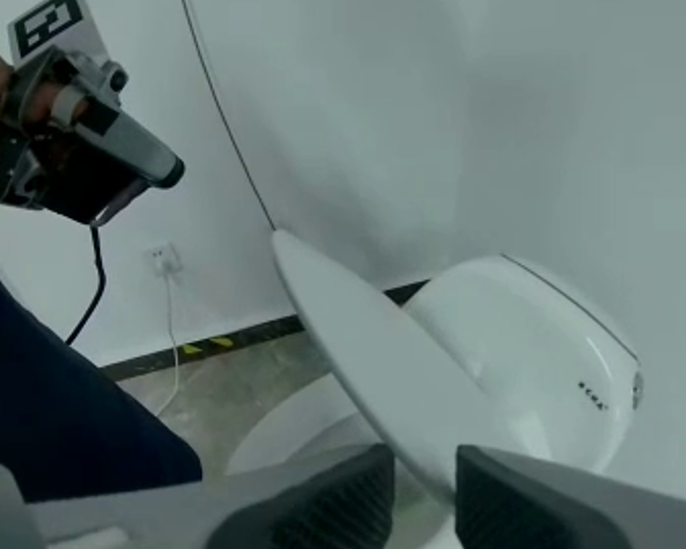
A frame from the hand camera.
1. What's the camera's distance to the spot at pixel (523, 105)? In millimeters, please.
Roughly 629 mm from the viewpoint.
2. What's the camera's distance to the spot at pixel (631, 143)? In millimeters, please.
Roughly 382 mm from the viewpoint.
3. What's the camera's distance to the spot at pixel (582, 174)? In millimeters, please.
Roughly 508 mm from the viewpoint.
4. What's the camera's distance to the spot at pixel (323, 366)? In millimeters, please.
Roughly 1059 mm from the viewpoint.
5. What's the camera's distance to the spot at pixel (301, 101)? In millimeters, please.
Roughly 729 mm from the viewpoint.
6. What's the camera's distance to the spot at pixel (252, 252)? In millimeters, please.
Roughly 954 mm from the viewpoint.
